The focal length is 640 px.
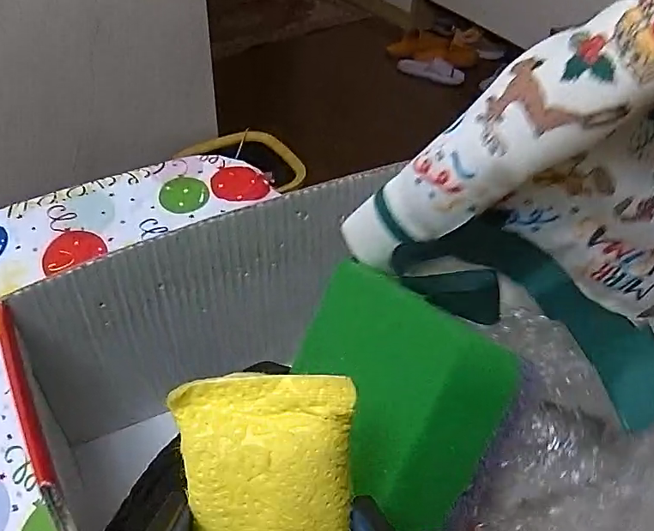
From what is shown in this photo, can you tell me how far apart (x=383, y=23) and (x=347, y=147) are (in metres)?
0.990

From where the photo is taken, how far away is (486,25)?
2130 millimetres

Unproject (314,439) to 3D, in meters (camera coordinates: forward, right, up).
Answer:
(0.127, -0.002, -0.035)

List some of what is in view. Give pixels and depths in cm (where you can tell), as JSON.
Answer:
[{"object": "yellow sponge", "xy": [269, 471], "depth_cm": 12.4}, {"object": "grey box", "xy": [149, 289], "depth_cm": 25.6}, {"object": "green foam block", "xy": [407, 401]}, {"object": "Christmas-print cloth", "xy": [604, 152]}]

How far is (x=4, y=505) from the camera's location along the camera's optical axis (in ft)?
0.870

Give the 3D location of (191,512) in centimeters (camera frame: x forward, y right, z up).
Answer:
(12.4, -2.8, -5.1)

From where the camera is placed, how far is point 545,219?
0.184 metres

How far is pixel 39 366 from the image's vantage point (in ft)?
0.807

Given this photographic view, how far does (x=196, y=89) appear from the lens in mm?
1243

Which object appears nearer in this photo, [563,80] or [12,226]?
[563,80]

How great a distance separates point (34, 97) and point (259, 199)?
0.817 metres

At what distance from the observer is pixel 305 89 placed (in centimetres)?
210.5

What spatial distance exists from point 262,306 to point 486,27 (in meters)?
2.120

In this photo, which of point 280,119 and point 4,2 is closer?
point 4,2

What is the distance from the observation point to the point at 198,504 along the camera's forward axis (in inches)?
4.87

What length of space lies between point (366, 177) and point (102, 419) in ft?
0.549

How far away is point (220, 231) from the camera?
0.258m

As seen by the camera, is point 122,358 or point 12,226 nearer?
point 122,358
